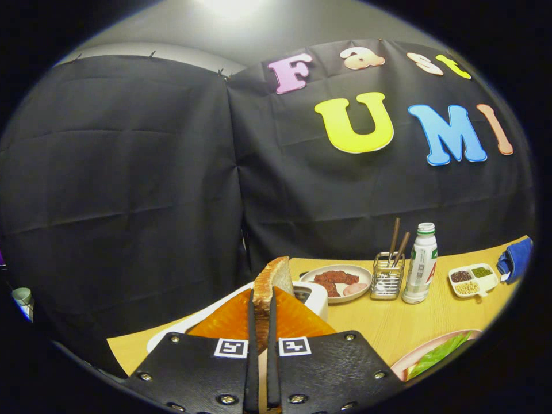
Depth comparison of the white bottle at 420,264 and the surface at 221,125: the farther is the surface at 221,125.
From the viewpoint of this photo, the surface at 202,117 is 77.4 cm away.
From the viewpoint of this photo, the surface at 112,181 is 46.6 cm away.
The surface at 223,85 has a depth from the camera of 89.2 cm.
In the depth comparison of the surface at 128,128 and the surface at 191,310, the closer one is the surface at 128,128.
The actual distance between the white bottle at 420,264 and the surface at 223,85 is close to 130.9 cm.
